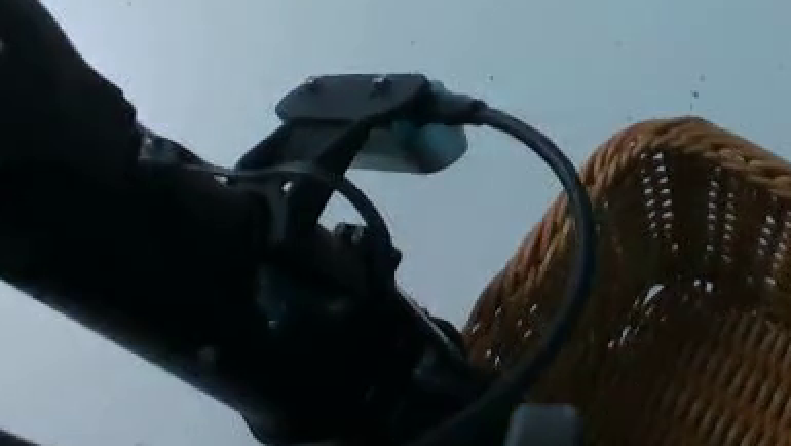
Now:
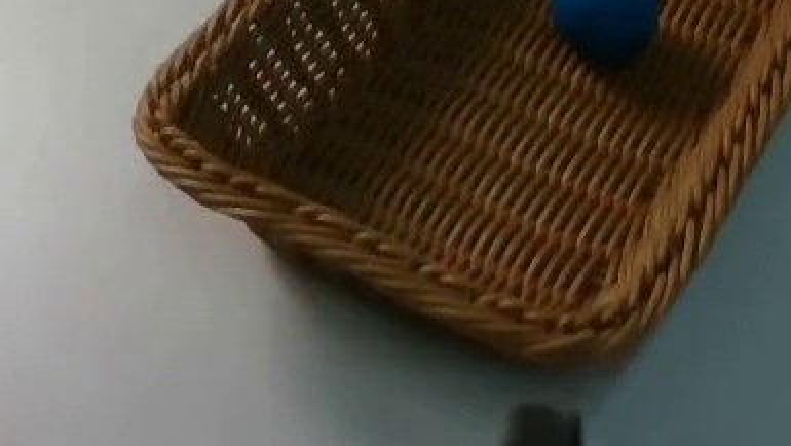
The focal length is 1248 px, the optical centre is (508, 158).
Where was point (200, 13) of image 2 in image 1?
hidden
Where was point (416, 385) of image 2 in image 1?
out of view
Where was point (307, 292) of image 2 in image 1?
out of view
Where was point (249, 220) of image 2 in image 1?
out of view
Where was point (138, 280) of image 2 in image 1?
out of view
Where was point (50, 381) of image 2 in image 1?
out of view
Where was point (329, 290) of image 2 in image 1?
out of view
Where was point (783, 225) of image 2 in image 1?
out of view
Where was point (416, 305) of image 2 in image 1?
out of view
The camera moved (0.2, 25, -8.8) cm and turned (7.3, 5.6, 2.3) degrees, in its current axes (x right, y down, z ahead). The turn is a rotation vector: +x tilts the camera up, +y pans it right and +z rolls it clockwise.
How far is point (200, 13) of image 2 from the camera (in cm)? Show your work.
Same point in image 1: hidden, so can't triangulate
Depth by eye ≈ 56.2 cm
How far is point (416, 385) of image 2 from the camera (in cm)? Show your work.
Same point in image 1: out of view, so can't triangulate
Depth by eye ≈ 44.1 cm
